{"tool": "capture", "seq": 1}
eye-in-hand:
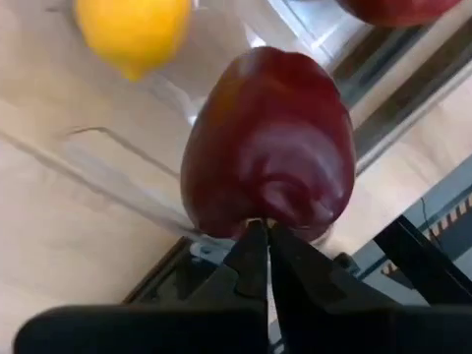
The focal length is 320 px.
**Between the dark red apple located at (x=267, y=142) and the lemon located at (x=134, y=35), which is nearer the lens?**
the dark red apple

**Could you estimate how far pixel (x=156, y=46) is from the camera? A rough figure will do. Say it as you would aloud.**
fifteen centimetres

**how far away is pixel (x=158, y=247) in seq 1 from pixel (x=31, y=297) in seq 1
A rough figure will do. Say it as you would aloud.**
twelve centimetres

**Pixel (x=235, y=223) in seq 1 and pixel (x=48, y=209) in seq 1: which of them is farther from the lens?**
pixel (x=48, y=209) in seq 1

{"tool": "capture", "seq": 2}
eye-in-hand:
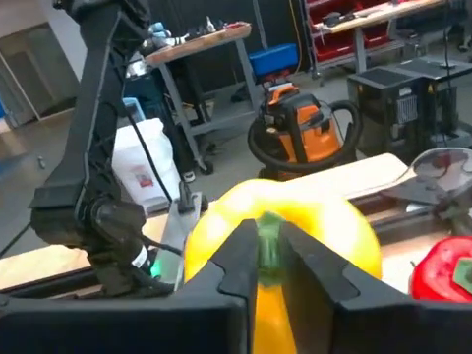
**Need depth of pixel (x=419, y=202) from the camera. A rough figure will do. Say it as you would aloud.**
thirty-four centimetres

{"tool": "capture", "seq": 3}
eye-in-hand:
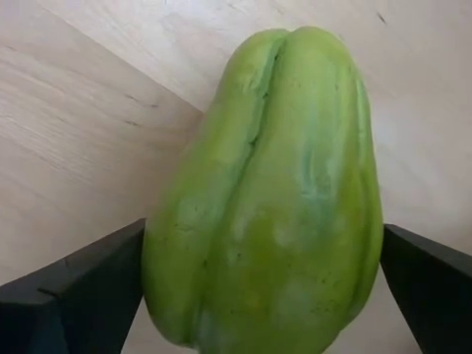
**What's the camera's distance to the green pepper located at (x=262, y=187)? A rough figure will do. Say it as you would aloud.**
eight centimetres

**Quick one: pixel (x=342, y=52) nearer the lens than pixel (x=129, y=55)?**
yep

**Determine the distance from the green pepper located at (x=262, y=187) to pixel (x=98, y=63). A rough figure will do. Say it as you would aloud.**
eight centimetres

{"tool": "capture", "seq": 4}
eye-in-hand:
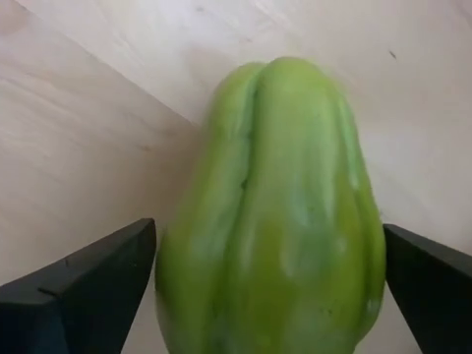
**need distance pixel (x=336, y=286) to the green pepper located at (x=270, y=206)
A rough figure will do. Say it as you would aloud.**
three centimetres

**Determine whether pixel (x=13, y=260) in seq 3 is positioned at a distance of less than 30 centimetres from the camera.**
yep

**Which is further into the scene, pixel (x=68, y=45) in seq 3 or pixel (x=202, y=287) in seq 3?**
pixel (x=68, y=45) in seq 3

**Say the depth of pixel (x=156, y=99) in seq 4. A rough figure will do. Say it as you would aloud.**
twelve centimetres

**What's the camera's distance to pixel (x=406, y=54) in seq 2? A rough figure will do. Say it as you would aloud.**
three hundred ten centimetres

